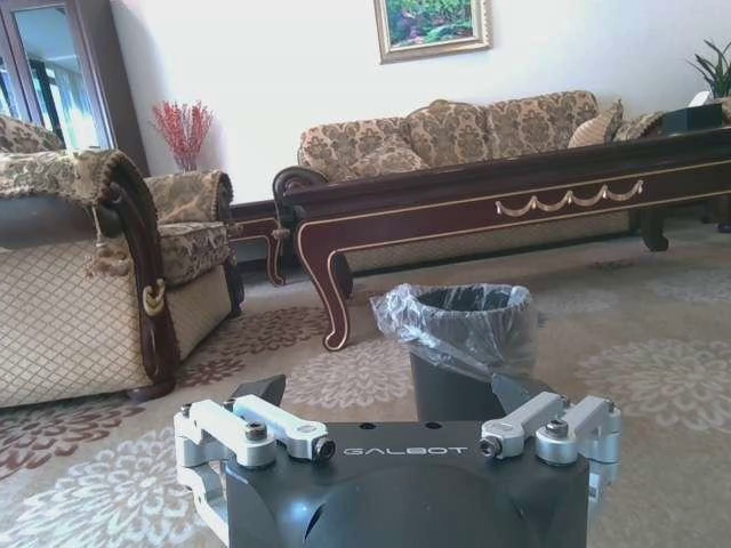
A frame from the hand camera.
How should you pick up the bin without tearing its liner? Grip the rigid rim gently, without dragging the plastic.
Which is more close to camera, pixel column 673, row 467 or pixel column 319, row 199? pixel column 673, row 467
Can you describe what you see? My gripper is in front of a black bin with a clear plastic liner, in a living room with ornate patterned seating, a dark carved wooden table and a floral carpet.
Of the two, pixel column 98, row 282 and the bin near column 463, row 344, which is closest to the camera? bin near column 463, row 344
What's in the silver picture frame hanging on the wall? The frame is gold; it holds a colourful painting.
